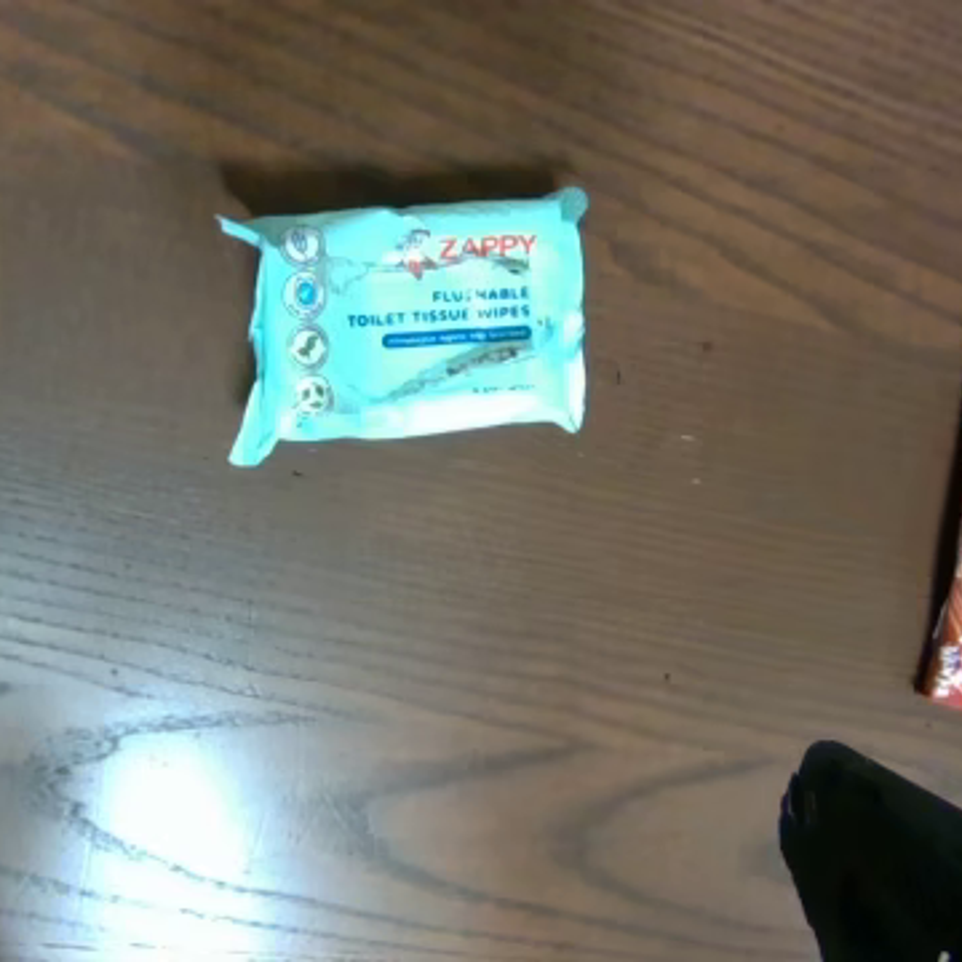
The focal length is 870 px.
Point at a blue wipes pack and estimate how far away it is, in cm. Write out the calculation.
Location: (418, 332)
Edges: (252, 341), (582, 311)
Apparent span = sqrt((582 - 252)^2 + (341 - 311)^2) = 331 px
True span ≈ 10.9 cm
Distance = focal length * true span / apparent span = 870 * 10.9 / 331 = 28.6 cm
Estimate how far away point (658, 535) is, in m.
0.342
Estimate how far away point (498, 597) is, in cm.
33.1
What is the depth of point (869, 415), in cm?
35.3
